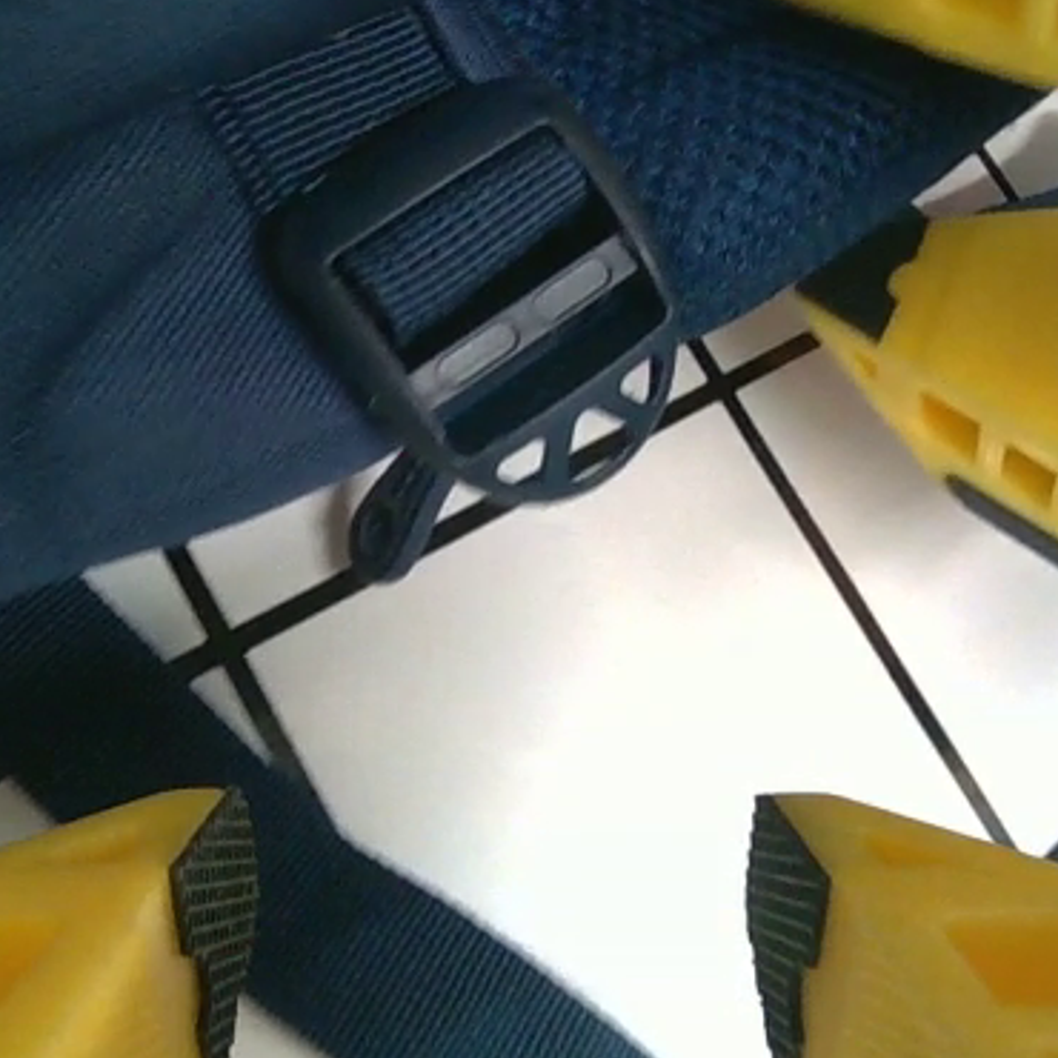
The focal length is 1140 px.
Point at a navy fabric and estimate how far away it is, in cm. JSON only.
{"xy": [427, 1007], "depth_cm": 14.9}
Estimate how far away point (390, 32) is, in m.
0.111
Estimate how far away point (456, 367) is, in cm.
10.9
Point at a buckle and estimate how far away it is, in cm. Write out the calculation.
Position in the image: (556, 335)
Opposite edges: (336, 371), (645, 236)
Size in the image = √((645 - 336)² + (371 - 236)²) = 337 px
Physical size ≈ 3.3 cm
Depth = focal length × physical size / size in the image = 1140 × 3.3 / 337 = 11.2 cm
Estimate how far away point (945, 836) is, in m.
0.081
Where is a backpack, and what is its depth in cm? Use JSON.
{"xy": [150, 284], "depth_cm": 10.4}
